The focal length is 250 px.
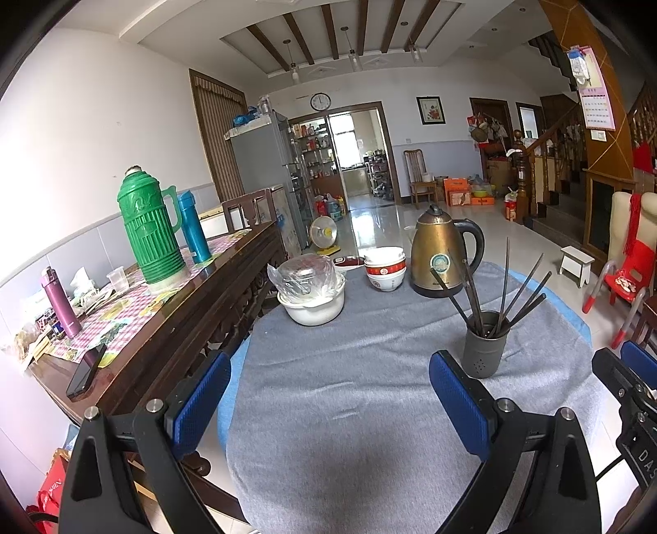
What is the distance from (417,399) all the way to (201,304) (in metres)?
0.485

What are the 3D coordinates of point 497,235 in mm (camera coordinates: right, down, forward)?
(1848, -512, 2260)

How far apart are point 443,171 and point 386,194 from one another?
1.232m

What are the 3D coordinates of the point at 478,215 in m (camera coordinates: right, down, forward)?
(2.104, -0.937, 2.975)

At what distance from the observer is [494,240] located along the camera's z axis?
215.7 cm

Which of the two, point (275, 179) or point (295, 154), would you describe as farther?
point (295, 154)

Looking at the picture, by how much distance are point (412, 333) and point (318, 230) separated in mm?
2271

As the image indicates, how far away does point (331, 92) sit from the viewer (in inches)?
141.11

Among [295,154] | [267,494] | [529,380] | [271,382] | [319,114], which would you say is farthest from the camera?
[319,114]

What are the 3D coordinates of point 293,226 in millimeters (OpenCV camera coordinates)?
(-389, -632, 2803)

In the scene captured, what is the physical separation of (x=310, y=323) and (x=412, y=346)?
0.260 m

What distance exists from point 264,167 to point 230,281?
2.516 meters

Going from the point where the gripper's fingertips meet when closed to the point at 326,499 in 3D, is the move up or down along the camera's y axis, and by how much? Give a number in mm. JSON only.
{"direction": "down", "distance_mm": 264}

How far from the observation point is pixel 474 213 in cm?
306.4

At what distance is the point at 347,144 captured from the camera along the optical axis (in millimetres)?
4249

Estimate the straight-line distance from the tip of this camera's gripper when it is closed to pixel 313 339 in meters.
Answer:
0.474

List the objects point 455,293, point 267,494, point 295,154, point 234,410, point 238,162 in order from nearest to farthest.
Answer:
point 267,494 < point 234,410 < point 455,293 < point 238,162 < point 295,154

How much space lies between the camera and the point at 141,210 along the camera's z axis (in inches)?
18.03

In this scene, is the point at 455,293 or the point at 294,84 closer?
the point at 455,293

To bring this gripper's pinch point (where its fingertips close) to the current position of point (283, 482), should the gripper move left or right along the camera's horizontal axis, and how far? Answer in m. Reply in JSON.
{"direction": "left", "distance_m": 0.067}

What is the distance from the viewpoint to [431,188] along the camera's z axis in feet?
12.882

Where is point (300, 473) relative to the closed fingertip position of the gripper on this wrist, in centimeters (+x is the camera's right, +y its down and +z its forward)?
(-4.0, 25.1, 16.6)

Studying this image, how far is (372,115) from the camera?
3.864m

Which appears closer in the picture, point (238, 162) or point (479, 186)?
point (238, 162)

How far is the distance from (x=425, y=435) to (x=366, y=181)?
484.6 cm

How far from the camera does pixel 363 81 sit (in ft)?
11.222

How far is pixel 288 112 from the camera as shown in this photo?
12.603ft
